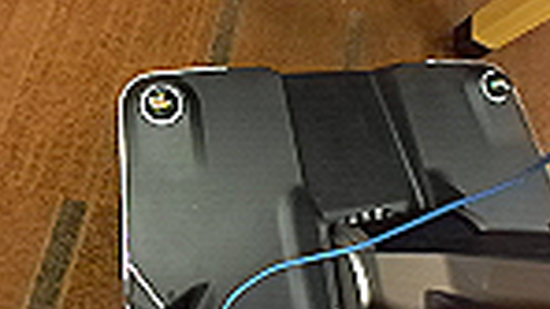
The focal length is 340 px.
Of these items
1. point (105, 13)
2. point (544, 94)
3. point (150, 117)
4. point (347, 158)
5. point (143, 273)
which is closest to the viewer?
point (143, 273)

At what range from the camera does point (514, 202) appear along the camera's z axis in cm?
52.0

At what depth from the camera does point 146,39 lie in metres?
0.73

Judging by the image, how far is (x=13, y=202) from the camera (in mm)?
609

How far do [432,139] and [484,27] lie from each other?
0.53 meters

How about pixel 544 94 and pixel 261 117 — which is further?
pixel 544 94

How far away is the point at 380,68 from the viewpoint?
0.56m

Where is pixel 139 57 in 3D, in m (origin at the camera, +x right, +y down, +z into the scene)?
(-0.294, -0.210, 0.719)

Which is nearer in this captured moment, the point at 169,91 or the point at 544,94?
the point at 169,91

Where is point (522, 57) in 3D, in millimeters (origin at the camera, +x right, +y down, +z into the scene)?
(729, -286, 1019)

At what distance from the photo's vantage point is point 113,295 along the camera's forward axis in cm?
61.9

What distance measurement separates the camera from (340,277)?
0.39 meters

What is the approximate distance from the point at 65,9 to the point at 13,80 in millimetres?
185

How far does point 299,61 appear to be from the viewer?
81.9cm

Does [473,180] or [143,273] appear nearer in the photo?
[143,273]

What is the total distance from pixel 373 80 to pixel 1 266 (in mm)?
724

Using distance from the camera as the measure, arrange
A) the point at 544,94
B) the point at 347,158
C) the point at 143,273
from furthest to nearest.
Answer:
the point at 544,94, the point at 347,158, the point at 143,273

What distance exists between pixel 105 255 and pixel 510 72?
3.766 feet

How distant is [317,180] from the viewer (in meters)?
0.47

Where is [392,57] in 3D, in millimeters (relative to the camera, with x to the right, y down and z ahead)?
(307, -255, 896)

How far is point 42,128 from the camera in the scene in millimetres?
646

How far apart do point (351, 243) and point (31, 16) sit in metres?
0.77

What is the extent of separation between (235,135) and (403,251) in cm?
24.0
